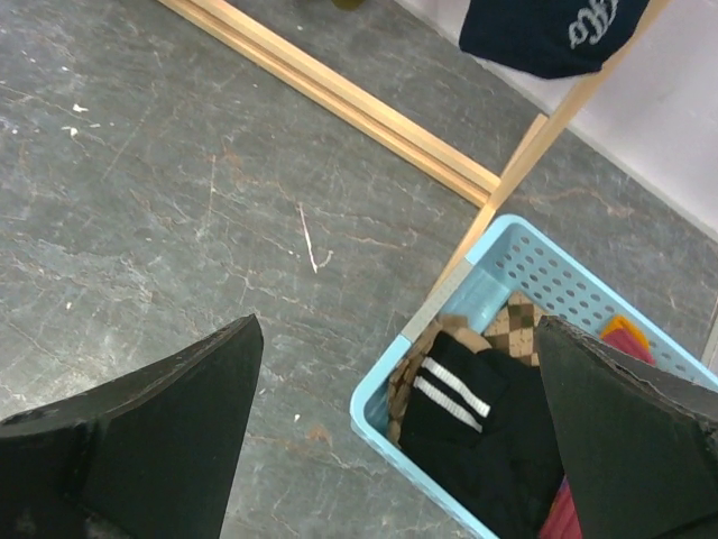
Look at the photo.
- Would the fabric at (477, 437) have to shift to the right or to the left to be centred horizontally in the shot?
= left
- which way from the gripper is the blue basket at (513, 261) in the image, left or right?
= right
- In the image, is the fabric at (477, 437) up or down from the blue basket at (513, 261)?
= down
